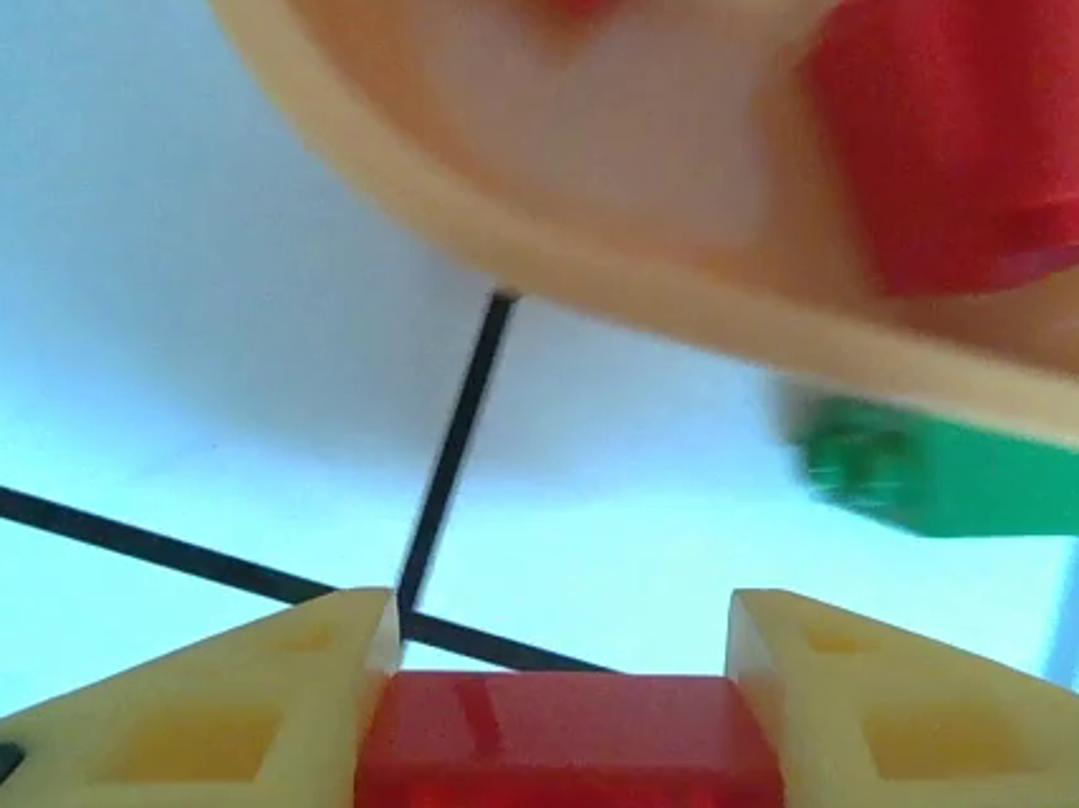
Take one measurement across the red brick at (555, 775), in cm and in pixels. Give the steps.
True size ≈ 2.6 cm
Endpoints: (360, 775), (777, 775)
Size in the image = 777 - 360 = 417 px
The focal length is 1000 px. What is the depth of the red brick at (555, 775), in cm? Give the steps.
Depth = focal length * true size / size in the image = 1000 * 2.6 / 417 = 6.2 cm
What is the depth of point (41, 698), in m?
0.135
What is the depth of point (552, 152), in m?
0.145
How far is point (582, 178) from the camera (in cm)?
14.5
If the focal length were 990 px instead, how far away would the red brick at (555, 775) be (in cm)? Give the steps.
Depth = focal length * true size / size in the image = 990 * 2.6 / 417 = 6.2 cm
